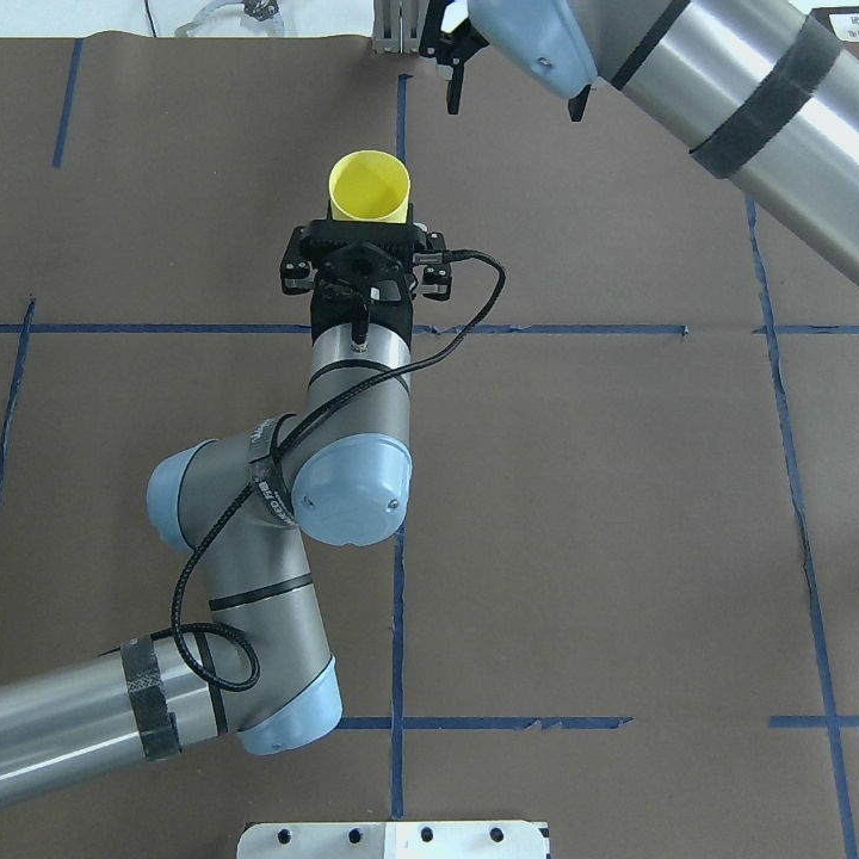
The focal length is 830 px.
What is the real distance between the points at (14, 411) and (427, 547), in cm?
44.7
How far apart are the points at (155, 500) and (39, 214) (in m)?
0.51
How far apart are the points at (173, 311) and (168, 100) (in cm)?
28.8
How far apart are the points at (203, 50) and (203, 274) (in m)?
0.32
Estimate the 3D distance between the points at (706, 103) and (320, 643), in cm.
41.7
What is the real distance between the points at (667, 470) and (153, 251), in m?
0.60
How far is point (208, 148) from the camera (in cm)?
97.8
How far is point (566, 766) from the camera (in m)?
0.74
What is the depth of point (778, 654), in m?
0.78
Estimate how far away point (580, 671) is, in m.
0.77
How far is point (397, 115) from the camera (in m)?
0.99
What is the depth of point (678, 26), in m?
0.38
